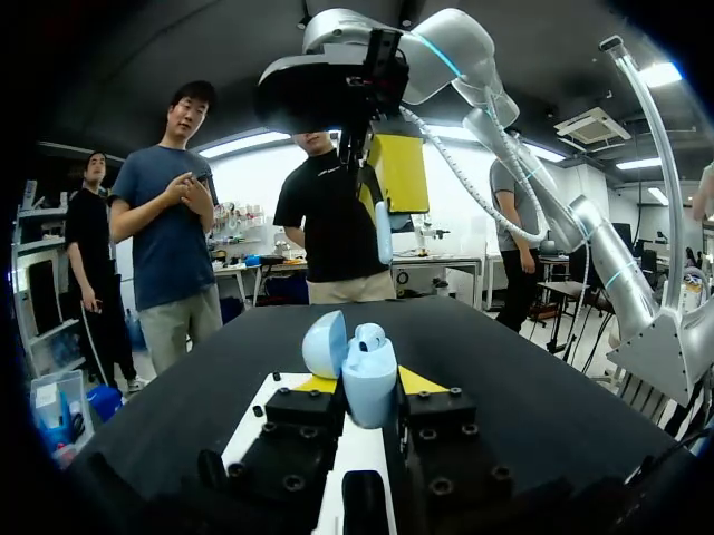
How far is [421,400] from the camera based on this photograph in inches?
2.79

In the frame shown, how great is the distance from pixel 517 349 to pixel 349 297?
0.646 m

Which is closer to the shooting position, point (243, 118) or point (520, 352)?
point (520, 352)

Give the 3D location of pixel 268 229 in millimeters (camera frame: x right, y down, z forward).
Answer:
(-1429, -702, 2931)

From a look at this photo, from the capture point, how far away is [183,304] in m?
0.627

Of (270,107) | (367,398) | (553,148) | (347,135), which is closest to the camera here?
(367,398)

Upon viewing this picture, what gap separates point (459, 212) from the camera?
9.532 feet

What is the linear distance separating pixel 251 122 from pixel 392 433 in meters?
3.479

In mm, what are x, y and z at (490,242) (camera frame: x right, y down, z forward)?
(1642, -537, 2996)

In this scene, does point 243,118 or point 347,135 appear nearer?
point 347,135

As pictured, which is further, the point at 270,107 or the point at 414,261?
the point at 414,261

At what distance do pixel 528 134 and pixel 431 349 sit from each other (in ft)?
12.446

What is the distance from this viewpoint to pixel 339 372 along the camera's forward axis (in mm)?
95

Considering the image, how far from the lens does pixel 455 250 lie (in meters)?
2.929

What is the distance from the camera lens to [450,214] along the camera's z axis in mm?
2902

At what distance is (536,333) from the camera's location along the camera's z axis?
200.3 centimetres

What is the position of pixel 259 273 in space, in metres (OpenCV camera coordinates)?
(-1.327, -0.081, 2.521)

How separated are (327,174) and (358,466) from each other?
843 mm

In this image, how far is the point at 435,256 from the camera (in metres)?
2.498

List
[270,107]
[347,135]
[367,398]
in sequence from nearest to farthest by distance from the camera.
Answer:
[367,398] → [270,107] → [347,135]

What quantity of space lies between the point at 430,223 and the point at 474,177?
3.956 ft

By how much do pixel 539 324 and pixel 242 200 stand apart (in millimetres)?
4206

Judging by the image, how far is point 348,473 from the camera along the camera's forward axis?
118 mm
